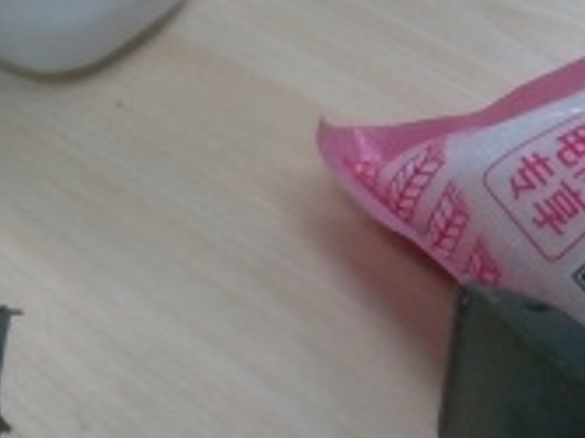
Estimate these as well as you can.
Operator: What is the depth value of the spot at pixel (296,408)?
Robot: roughly 156 millimetres
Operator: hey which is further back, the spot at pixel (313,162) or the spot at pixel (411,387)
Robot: the spot at pixel (313,162)
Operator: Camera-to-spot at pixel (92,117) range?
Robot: roughly 206 millimetres
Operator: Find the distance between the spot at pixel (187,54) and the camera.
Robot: roughly 225 millimetres
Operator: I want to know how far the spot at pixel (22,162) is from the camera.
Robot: roughly 194 millimetres
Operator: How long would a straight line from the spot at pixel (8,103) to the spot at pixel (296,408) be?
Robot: roughly 119 millimetres
